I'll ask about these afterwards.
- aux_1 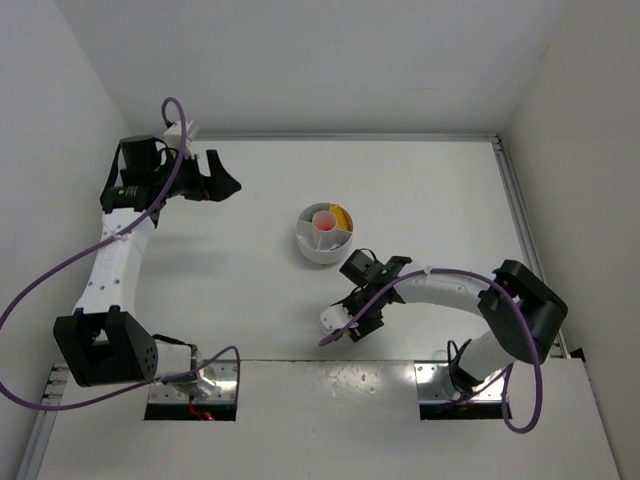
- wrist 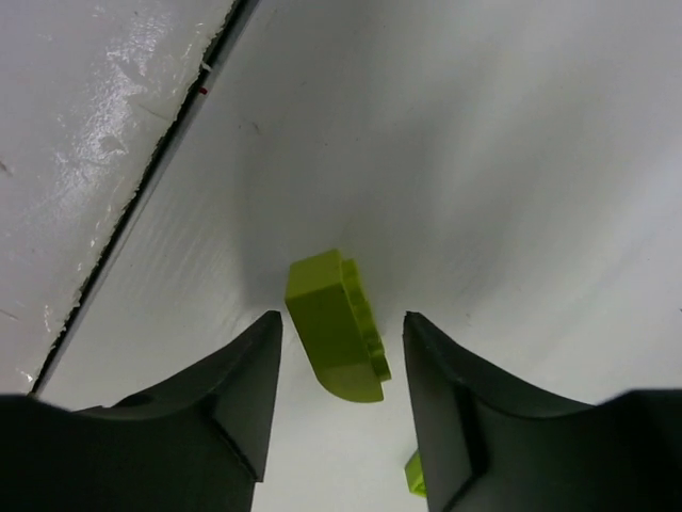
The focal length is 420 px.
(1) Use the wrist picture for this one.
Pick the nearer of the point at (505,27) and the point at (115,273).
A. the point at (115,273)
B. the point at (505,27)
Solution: B
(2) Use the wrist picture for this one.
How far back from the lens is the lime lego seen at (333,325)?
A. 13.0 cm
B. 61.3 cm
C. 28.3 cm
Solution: A
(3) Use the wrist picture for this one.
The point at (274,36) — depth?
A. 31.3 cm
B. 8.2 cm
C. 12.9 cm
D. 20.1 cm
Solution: C
